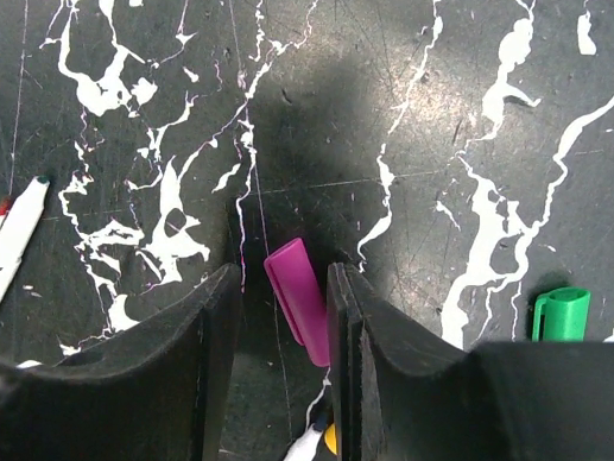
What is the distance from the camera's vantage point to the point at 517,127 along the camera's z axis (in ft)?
0.451

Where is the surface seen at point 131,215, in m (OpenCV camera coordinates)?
(-0.057, -0.005, 0.150)

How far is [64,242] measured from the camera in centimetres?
15.4

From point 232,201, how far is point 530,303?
10.2 cm

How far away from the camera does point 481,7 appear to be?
0.129 metres

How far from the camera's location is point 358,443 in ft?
0.314

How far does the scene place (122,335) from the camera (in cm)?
8.7

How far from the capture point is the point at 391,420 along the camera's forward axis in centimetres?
6.7

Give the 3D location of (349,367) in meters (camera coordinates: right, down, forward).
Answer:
(0.010, 0.031, 0.106)

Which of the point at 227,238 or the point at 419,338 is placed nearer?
the point at 419,338

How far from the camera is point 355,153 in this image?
5.58 inches

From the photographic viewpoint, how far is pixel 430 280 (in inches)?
5.97

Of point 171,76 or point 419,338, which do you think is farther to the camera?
point 171,76

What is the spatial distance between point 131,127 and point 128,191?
20 mm

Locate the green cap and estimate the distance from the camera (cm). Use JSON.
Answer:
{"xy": [559, 313], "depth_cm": 14.2}

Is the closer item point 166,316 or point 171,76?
point 166,316

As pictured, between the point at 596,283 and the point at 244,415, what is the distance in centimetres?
12.7

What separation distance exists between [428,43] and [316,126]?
0.040m

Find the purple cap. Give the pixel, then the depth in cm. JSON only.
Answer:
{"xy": [298, 301], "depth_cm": 14.7}
